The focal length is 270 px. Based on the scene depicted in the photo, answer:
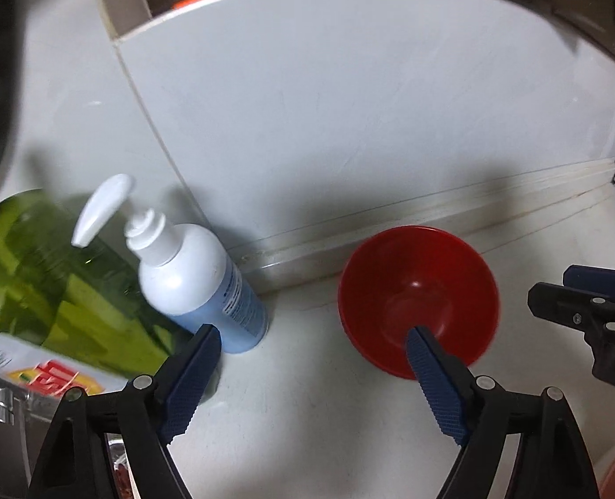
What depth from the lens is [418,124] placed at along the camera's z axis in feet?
0.53

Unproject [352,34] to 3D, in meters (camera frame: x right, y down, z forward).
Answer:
(0.023, -0.113, 0.108)

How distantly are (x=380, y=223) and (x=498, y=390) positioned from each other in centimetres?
18.6

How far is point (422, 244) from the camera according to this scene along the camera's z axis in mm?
202

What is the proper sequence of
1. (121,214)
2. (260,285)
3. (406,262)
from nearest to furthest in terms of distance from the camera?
(121,214), (406,262), (260,285)

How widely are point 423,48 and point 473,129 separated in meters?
0.09

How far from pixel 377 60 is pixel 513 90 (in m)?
0.13

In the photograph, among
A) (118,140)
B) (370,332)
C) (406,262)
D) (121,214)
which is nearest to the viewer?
(118,140)

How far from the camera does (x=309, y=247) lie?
9.09 inches

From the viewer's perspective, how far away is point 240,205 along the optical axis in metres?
0.19

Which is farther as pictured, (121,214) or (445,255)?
(445,255)

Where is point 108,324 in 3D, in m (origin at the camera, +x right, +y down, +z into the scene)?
(-0.101, 0.038, 0.107)

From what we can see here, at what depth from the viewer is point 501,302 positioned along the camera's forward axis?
21.0cm

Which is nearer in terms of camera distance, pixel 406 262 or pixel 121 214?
pixel 121 214

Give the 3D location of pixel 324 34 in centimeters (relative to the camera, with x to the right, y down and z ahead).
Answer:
(0.8, -11.0, 10.6)

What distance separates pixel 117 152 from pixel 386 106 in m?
0.17

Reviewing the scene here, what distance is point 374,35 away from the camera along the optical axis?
10.9 cm

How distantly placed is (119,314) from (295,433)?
15.6cm

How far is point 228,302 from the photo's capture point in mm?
158

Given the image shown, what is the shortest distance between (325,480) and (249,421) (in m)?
0.08

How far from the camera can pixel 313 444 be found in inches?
6.75

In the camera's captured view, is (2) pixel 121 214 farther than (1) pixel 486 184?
No

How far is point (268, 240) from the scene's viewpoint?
221 millimetres
